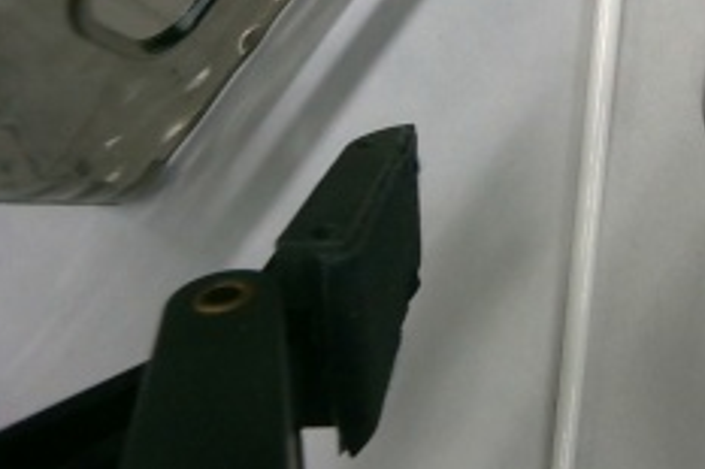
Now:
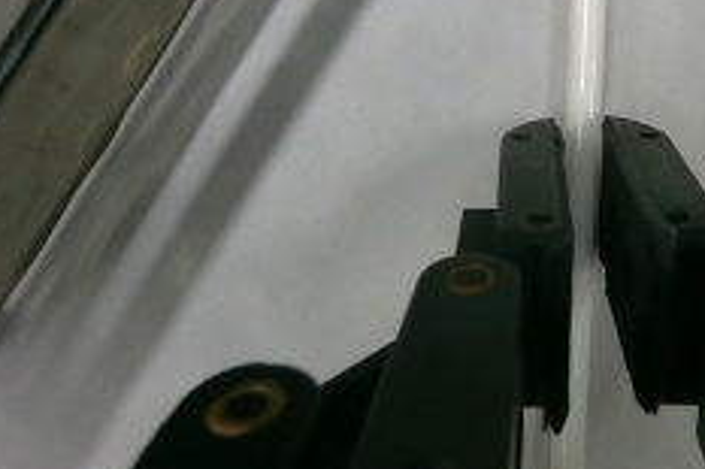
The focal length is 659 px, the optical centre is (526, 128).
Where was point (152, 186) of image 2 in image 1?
[283, 81]
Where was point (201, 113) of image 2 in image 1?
[323, 31]
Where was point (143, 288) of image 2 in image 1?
[270, 156]
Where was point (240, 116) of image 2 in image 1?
[352, 36]
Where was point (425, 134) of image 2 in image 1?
[487, 58]
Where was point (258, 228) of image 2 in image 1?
[359, 118]
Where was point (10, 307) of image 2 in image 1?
[172, 161]
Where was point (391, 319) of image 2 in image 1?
[452, 194]
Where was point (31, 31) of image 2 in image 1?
out of view
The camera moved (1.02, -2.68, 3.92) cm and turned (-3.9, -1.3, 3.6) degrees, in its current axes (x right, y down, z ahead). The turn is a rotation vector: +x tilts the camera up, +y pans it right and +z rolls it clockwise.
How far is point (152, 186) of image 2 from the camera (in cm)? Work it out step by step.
Same point in image 1: (283, 81)
Lens distortion: small
Without the rotation = (283, 81) rotated by (3.9, 1.3, -3.6) degrees = (294, 51)
Parallax in x = 294 - 152 = 142 px
Pixels from centre = 294 - 526 = -232 px
Depth = (focal length * move right - pixels from centre * move ahead) / parallax = (659 * 1.02 - (-232) * 3.92) / 142 = (672.18 - (-909.44)) / 142 = 1581.62 / 142 = 11.1 cm
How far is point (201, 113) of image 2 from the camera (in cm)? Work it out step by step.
Same point in image 1: (323, 31)
Lens distortion: small
Without the rotation = (323, 31) rotated by (3.9, 1.3, -3.6) degrees = (330, -2)
Parallax in x = 330 - 201 = 129 px
Pixels from centre = 330 - 526 = -196 px
Depth = (focal length * move right - pixels from centre * move ahead) / parallax = (659 * 1.02 - (-196) * 3.92) / 129 = (672.18 - (-768.32)) / 129 = 1440.5 / 129 = 11.2 cm
